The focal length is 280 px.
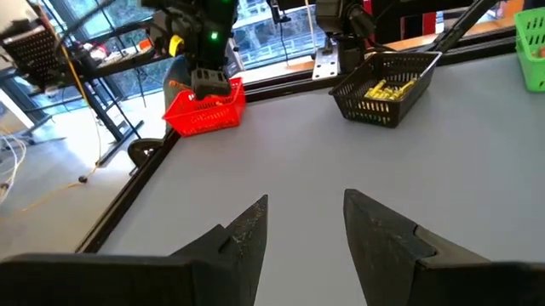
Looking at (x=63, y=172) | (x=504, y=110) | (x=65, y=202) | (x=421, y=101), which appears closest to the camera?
(x=504, y=110)

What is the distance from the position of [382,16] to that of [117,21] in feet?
10.69

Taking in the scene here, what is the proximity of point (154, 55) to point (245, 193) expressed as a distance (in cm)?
181.1

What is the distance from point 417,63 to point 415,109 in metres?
0.09

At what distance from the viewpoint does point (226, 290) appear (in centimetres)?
5.6

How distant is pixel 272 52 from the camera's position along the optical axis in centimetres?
291.5

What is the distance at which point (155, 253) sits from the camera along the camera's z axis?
334mm

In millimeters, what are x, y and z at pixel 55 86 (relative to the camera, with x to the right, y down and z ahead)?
(-1621, -515, 2016)

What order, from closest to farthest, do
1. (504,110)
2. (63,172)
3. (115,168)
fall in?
1. (504,110)
2. (115,168)
3. (63,172)

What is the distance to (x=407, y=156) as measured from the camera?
0.34 metres

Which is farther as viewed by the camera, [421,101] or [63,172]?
[63,172]

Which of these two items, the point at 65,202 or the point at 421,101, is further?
the point at 65,202

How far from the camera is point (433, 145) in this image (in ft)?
1.14

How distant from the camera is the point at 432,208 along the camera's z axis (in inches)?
10.86

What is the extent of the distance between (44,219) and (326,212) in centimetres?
255.3

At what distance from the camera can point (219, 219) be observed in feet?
1.15

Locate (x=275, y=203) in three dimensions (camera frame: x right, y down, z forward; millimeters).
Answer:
(1, 60, 344)

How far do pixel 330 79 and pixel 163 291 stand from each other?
55.1 cm

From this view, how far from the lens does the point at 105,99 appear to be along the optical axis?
113.28 inches

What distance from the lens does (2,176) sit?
9.800 feet

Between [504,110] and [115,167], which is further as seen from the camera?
[115,167]

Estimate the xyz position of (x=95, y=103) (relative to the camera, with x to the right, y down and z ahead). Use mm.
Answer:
(-1614, -473, 2460)

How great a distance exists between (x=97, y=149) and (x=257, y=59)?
1921 mm
